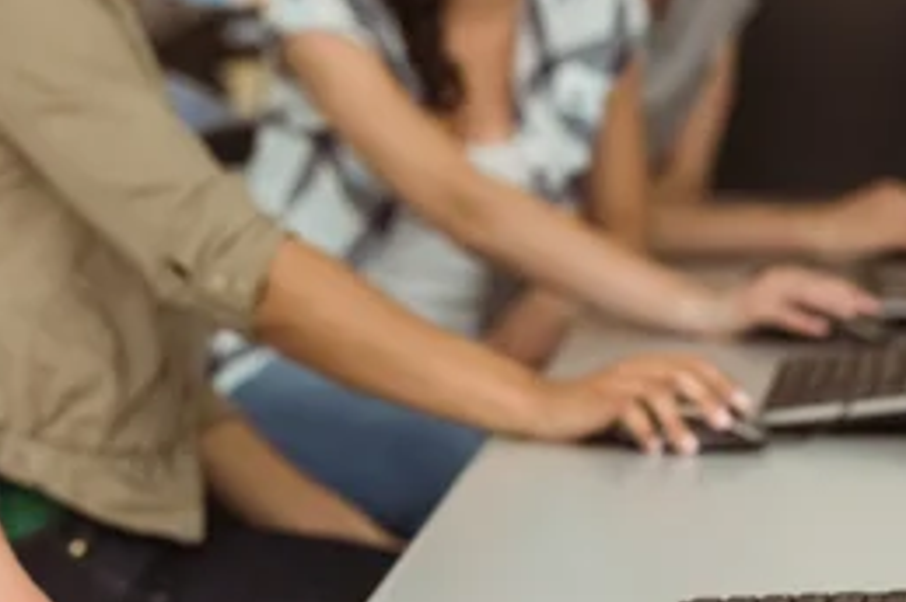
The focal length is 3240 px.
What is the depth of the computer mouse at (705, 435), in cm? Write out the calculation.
Opposite edges: (581, 438), (768, 443)
Physical size ≈ 14.1 cm
Apparent size = sqrt((768 - 581)^2 + (443 - 438)^2) = 187 px
Depth = focal length * physical size / apparent size = 3240 * 14.1 / 187 = 244.3 cm
